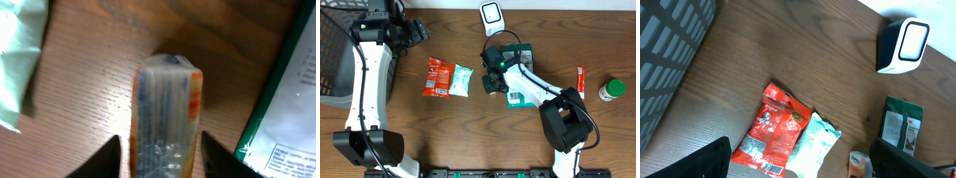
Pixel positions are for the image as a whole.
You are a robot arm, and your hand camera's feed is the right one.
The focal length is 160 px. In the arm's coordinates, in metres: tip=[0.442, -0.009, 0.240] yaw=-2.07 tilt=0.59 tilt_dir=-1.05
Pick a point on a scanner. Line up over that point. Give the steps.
Scanner: at (904, 43)
Spot straight below the gripper: (759, 111)
Offset right in the picture ≈ 0.306 m
Offset up in the picture ≈ 0.146 m
Picture right, in the arm's axes = (cos(yaw), sin(yaw)) = (cos(-2.07), sin(-2.07)) = (-0.479, -0.878)
Picture up, in the arm's axes = (-sin(yaw), cos(yaw)) = (0.878, -0.479)
Move = offset right × picture right + offset up × picture up = 0.306 × (-0.479, -0.878) + 0.146 × (0.878, -0.479) = (-0.018, -0.339) m
New position = tip + move = (0.442, -0.009) + (-0.018, -0.339) = (0.424, -0.348) m
Distance to move = √((-0.018)² + (-0.339)²) = 0.339 m
Lined up before the move (within 0.02 m)? 0.339 ≥ 0.02, so no
